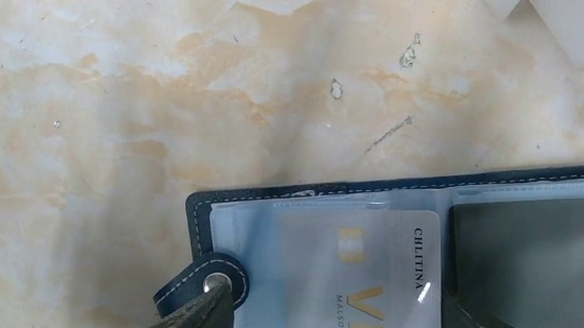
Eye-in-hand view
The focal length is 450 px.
### Measuring horizontal pixel position from the image's left edge, is the VIP credit card located at <362, 254> nearer to that edge than the wallet located at <559, 260>?
Yes.

### For a grab at the centre of this view, which way would the grab be too far relative to the card holder located at <538, 194>, left or right?
Left.

### If the wallet located at <559, 260> started tipping sideways toward the VIP credit card located at <362, 254>, which side of the wallet located at <559, 260>, right or left as the camera sees it, would need a brace?
Left.

